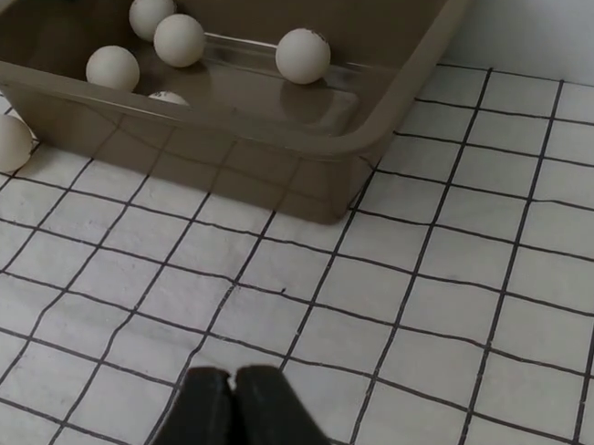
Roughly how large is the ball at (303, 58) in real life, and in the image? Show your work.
True size: about 4.1 cm
Endpoints: (303, 28), (303, 84)
Apparent size = 84 - 28 = 56 px
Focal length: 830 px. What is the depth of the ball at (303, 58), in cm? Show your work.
Depth = focal length * true size / apparent size = 830 * 4.1 / 56 = 60.8 cm
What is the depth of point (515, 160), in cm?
54.1
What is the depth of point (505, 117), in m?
0.574
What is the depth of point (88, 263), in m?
0.528
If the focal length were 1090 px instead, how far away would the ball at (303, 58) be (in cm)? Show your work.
Depth = focal length * true size / apparent size = 1090 * 4.1 / 56 = 79.8 cm
